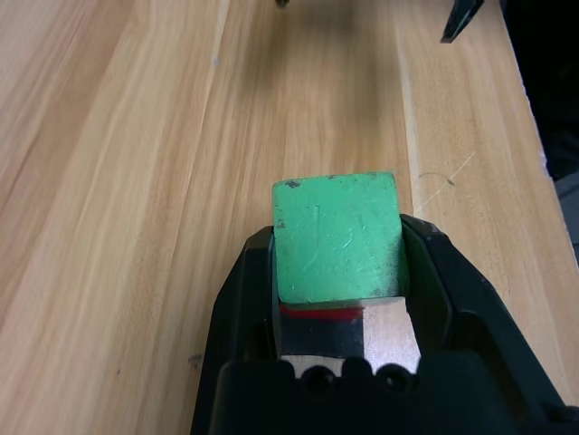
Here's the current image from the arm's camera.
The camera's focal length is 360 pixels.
Estimate the camera's range to the surface at column 107, row 113. Round it. Don't use digits.
=> Twenty-four centimetres.
Estimate the camera's range to the surface at column 83, row 370. Round it. Don't use digits.
=> Seventeen centimetres.
Estimate the camera's range to the surface at column 406, row 220. Round it. Don't use digits.
=> Twelve centimetres.
Estimate the camera's range to the surface at column 503, row 381. Round it. Don't use digits.
=> Seven centimetres.
Estimate the camera's range to the surface at column 405, row 79. Round it. Don't use digits.
=> Twenty-seven centimetres.
Estimate the camera's range to the surface at column 441, row 112. Round it. Don't use digits.
=> Twenty-six centimetres.
